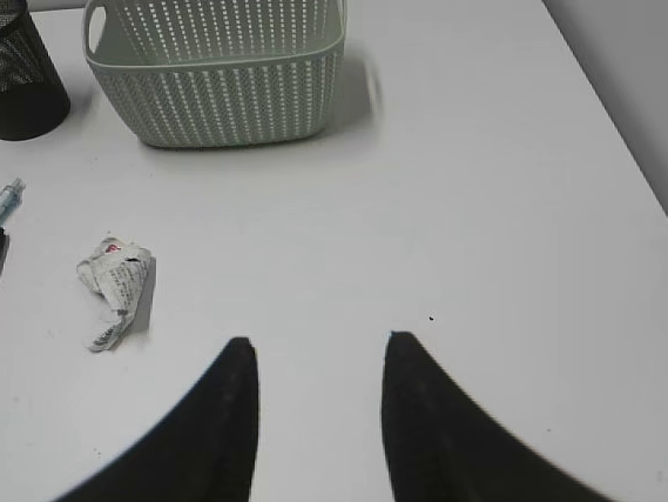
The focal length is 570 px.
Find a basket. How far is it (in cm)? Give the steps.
Location: (231, 69)
Opposite edges: (94, 74), (337, 74)
Apparent size = 337 - 94 = 243 px
Real size ≈ 18.3 cm
Depth = focal length × real size / apparent size = 570 × 18.3 / 243 = 42.9 cm
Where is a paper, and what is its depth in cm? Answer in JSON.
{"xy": [115, 288], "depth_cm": 37.9}
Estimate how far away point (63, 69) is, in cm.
57.9
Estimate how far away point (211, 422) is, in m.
0.085
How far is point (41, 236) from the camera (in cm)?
44.3
